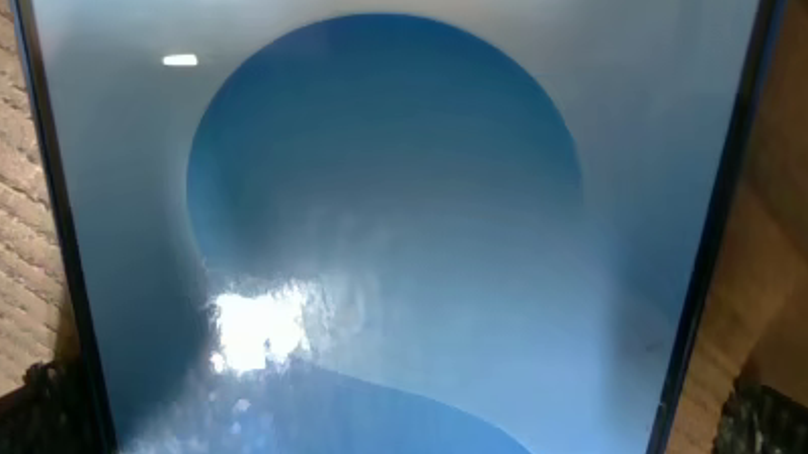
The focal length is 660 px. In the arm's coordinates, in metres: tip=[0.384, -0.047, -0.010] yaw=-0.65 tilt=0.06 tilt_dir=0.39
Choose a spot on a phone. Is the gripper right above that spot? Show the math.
Phone: pixel (395, 29)
Going straight down, the gripper lands at: (402, 416)
Gap right in the image ≈ -0.001 m
Gap up in the image ≈ 0.056 m
Image right, in the arm's axes = (cos(yaw), sin(yaw)) = (cos(-0.65), sin(-0.65)) = (0.796, -0.605)
Image up, in the arm's axes = (-sin(yaw), cos(yaw)) = (0.605, 0.796)
Move = gap right × image right + gap up × image up = -0.001 × (0.796, -0.605) + 0.056 × (0.605, 0.796) = (0.033, 0.045) m
New position = tip + move = (0.384, -0.047) + (0.033, 0.045) = (0.417, -0.002) m
Distance to move = √(0.033² + 0.045²) = 0.056 m
Lined up (within 0.02 m)? 0.056 ≥ 0.02, so no
